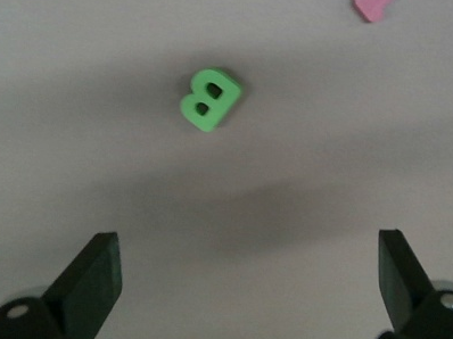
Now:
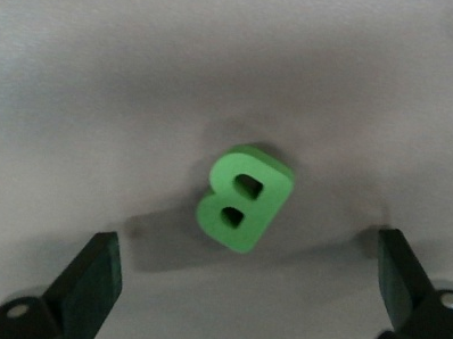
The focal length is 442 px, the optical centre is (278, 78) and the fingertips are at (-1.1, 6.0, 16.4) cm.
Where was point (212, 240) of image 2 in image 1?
[188, 123]
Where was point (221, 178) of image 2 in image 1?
[197, 84]
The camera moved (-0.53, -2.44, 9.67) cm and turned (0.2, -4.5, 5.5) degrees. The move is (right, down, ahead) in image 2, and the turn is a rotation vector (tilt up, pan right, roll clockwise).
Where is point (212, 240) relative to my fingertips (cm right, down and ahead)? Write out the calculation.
Same point in image 1: (188, 123)
Lens distortion: small
Without the rotation = (188, 123) rotated by (-0.2, 4.5, -5.5) degrees = (228, 131)
Disparity in y = 131 − 240 = -109 px
Pixels from centre = 131 − 78 = 53 px
Depth = (focal length × move down − pixels from centre × move ahead) / disparity = (442 × (-2.44) − 53 × 9.67) / (-109) = (-1078.48 − 512.51) / (-109) = -1590.99 / (-109) = 14.6 cm
Right of the camera = (x − centre x) × depth / focal length = (212 − 278) × 14.6 / 442 = -2.2 cm
Down from the camera = (y − centre y) × depth / focal length = (240 − 78) × 14.6 / 442 = 5.4 cm
Offset = (right, down, depth) − fingertips = (-2.2, 5.4, 14.6) − (-1.1, 6.0, 16.4) = (-1.1, -0.6, -1.8) cm
Between the fingers? yes
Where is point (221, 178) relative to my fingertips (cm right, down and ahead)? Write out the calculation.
Same point in image 1: (197, 84)
Lens distortion: small
Without the rotation = (197, 84) rotated by (-0.2, 4.5, -5.5) degrees = (233, 91)
Disparity in y = 91 − 178 = -87 px
Pixels from centre = 91 − 78 = 13 px
Depth = (focal length × move down − pixels from centre × move ahead) / disparity = (442 × (-2.44) − 13 × 9.67) / (-87) = (-1078.48 − 125.71) / (-87) = -1204.19 / (-87) = 13.8 cm
Right of the camera = (x − centre x) × depth / focal length = (221 − 278) × 13.8 / 442 = -1.8 cm
Down from the camera = (y − centre y) × depth / focal length = (178 − 78) × 13.8 / 442 = 3.1 cm
Offset = (right, down, depth) − fingertips = (-1.8, 3.1, 13.8) − (-1.1, 6.0, 16.4) = (-0.7, -2.9, -2.6) cm
Between the fingers? no
